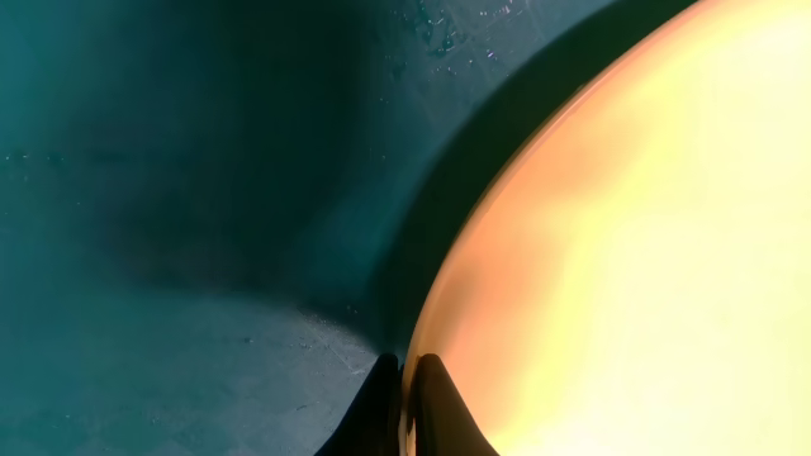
### to reach the yellow-green plate seen at [634, 255] do the jaws go right? True or false?
true

### to reach the turquoise tray seen at [153, 190] do the jaws go right? True or false?
false

### Along the gripper's forward direction, how far do the fingertips have left to the yellow-green plate seen at [634, 255]? Tell me briefly.
Around 18 mm forward.

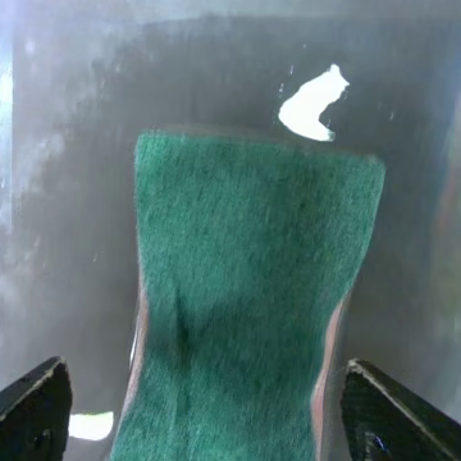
### Along the gripper's forward direction, how far do the fingertips have left to the sponge seen at [247, 282]? Tell me briefly.
Around 7 mm forward.

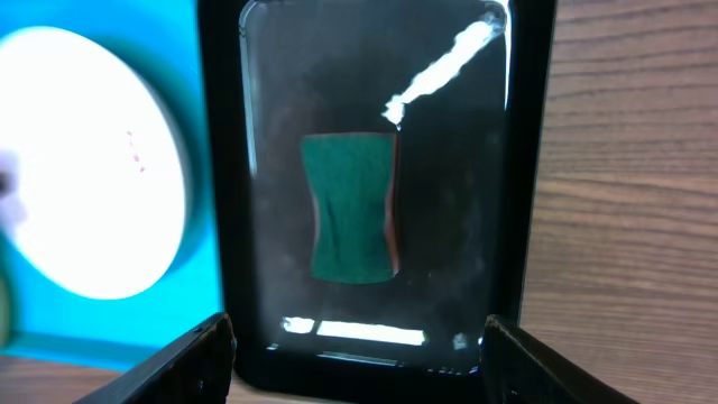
### Along the gripper's forward direction, how far do the fingertips have left to the sponge seen at [350, 208]? Tell me briefly.
Around 152 mm forward.

